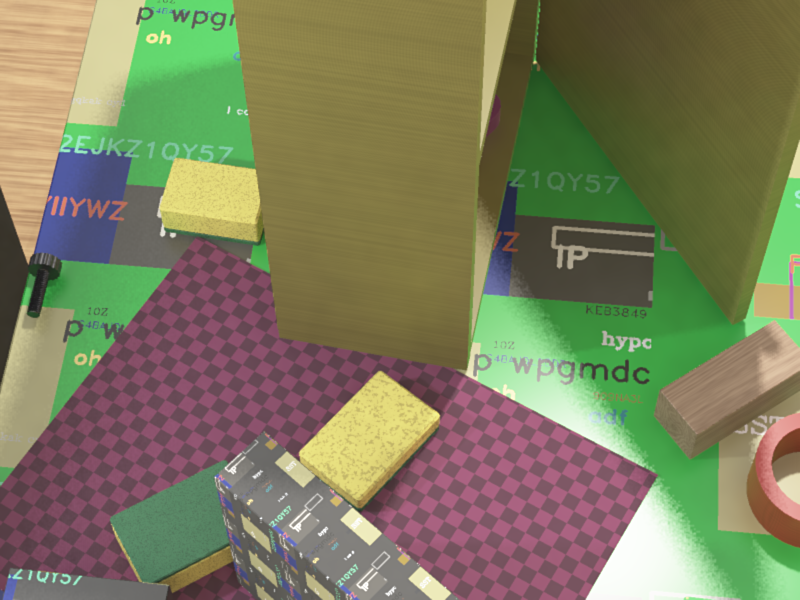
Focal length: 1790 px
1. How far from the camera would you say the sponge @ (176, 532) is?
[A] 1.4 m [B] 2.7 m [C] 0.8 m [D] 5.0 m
A
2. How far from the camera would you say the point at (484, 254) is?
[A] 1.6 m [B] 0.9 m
A
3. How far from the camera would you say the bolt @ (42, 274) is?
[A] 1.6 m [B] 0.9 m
A
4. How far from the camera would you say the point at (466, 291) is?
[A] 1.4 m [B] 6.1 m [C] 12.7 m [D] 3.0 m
A
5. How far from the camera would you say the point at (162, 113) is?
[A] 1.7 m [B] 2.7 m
A
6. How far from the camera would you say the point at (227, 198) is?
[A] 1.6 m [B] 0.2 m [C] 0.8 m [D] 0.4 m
A
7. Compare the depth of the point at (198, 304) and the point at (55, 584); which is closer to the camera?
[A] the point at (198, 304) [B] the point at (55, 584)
B
